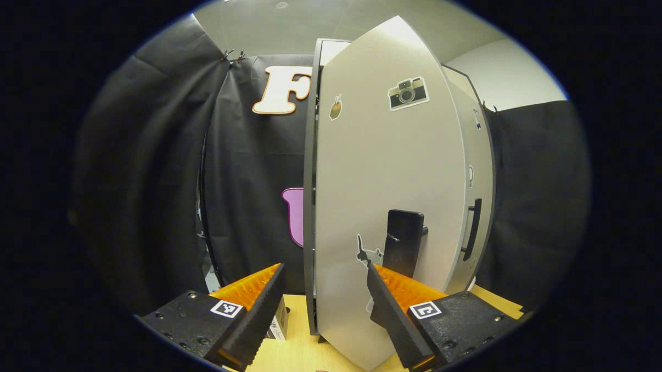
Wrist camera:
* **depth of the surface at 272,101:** 62.8 centimetres
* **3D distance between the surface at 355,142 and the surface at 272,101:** 58.9 centimetres
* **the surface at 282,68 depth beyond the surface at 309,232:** 31.3 centimetres
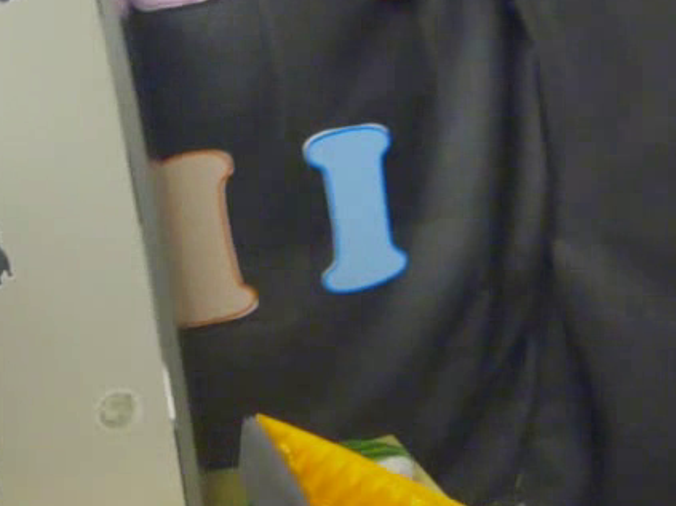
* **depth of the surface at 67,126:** 39.2 centimetres
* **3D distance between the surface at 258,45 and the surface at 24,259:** 61.1 centimetres
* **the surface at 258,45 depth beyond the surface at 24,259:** 42.9 centimetres
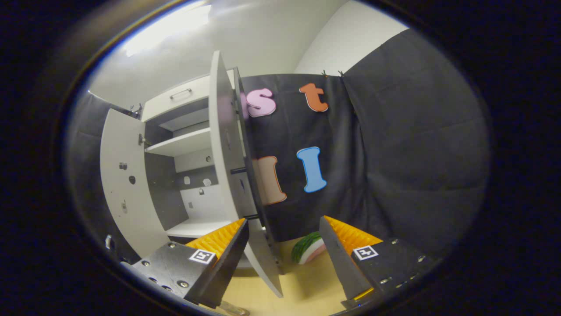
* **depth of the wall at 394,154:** 66.9 centimetres
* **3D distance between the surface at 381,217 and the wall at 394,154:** 55.0 centimetres
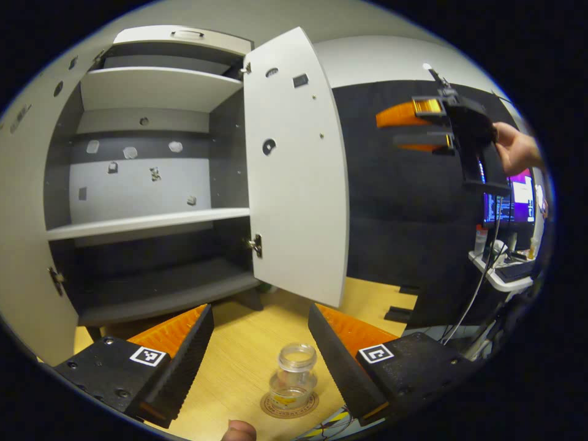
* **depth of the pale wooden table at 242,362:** 29.8 centimetres
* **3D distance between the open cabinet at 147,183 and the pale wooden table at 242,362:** 62.7 centimetres
